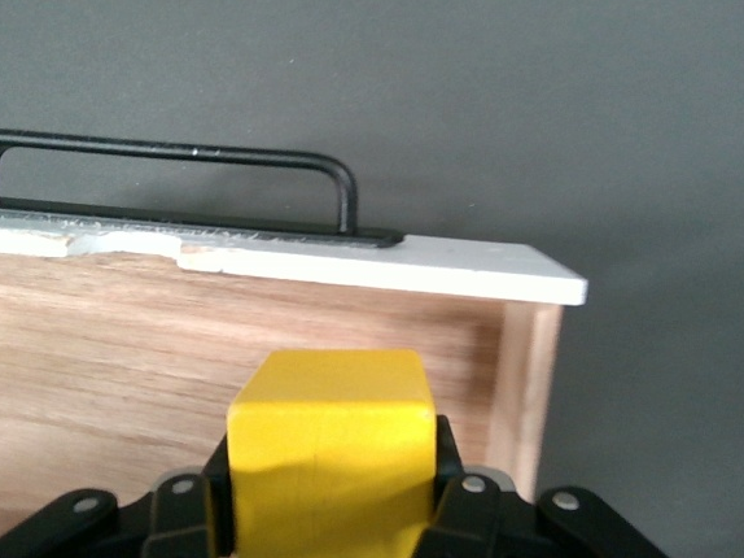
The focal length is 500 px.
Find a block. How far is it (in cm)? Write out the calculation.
Pixel: (332, 427)
Opposite edges: (231, 465), (434, 465)
Size in the image = 434 - 231 = 203 px
Real size ≈ 4.8 cm
Depth = focal length · real size / size in the image = 500 · 4.8 / 203 = 11.8 cm
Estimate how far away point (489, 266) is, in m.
0.180
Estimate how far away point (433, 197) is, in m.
0.347
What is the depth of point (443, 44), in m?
0.324
